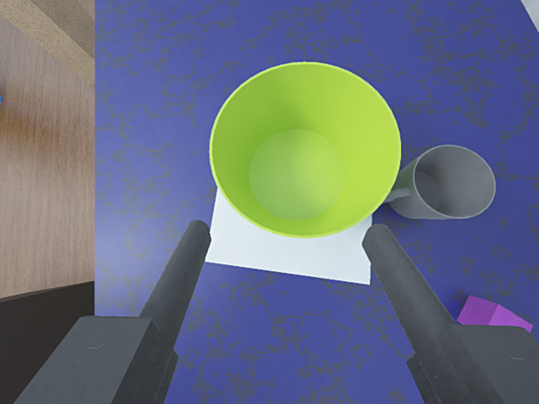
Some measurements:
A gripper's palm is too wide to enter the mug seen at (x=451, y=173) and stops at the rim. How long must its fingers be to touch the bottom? about 6.8 centimetres
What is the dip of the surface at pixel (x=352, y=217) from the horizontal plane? about 77°
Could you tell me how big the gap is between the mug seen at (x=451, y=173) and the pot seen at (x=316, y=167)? about 1.8 centimetres
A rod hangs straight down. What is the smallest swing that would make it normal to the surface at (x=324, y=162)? about 0°
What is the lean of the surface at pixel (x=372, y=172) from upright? about 13°
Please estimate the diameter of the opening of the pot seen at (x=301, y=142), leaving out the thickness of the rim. about 20.1 centimetres
